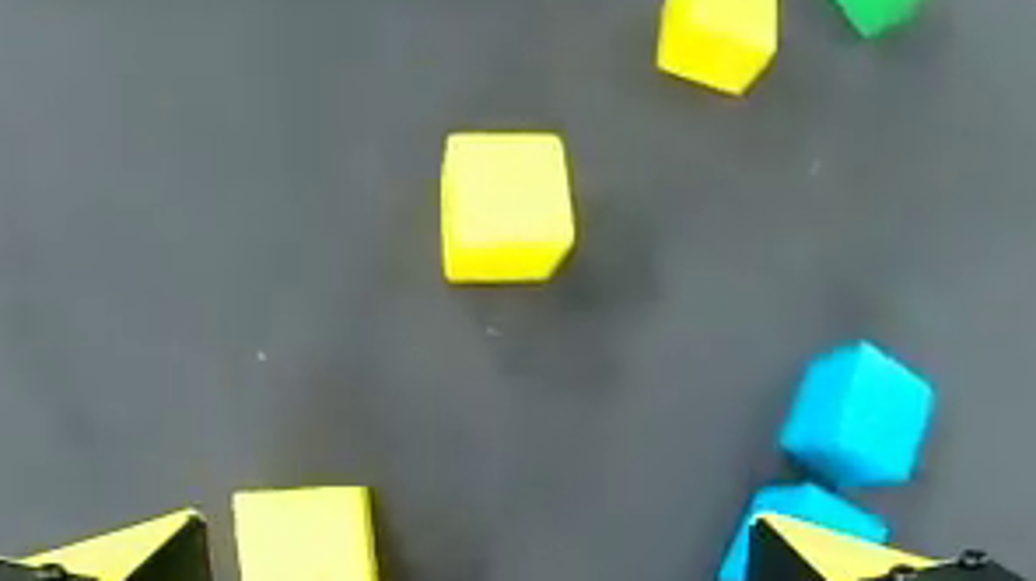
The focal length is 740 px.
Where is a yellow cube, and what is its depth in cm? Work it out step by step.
Pixel: (509, 218)
Edge pixels: (442, 208), (572, 208)
Size in the image = 572 - 442 = 130 px
Actual size ≈ 3.2 cm
Distance from the camera = focal length * actual size / size in the image = 740 * 3.2 / 130 = 18.2 cm
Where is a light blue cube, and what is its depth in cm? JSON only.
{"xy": [859, 414], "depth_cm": 17.8}
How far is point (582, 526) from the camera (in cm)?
18.7
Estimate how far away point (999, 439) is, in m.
0.208
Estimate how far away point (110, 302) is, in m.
0.190
